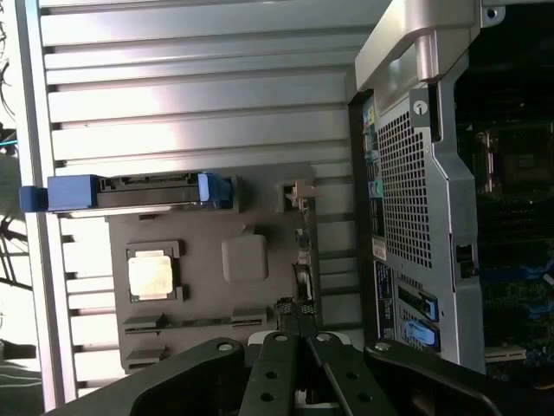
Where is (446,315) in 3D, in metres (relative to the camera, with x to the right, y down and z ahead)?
(0.106, 0.065, 0.211)

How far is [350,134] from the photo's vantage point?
35.1 centimetres

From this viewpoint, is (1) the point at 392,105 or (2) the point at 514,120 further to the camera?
(2) the point at 514,120

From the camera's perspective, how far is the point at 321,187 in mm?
367

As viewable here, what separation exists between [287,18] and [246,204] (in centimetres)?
20.1

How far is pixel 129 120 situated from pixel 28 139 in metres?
0.108

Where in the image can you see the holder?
(208, 303)

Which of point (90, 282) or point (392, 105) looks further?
point (90, 282)

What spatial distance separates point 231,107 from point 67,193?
0.669 feet

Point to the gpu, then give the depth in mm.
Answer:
(303,261), 297 mm

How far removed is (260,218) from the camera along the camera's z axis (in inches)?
14.25

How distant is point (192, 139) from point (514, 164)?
0.337 meters

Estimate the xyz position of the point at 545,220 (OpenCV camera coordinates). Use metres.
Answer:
(0.281, 0.009, 0.351)

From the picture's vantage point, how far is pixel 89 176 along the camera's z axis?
205 mm

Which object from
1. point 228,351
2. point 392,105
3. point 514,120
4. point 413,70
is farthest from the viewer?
point 514,120

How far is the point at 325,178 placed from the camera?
369mm

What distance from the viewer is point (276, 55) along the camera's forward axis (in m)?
0.360

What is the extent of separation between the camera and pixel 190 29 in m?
0.358

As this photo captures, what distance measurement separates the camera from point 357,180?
0.350m
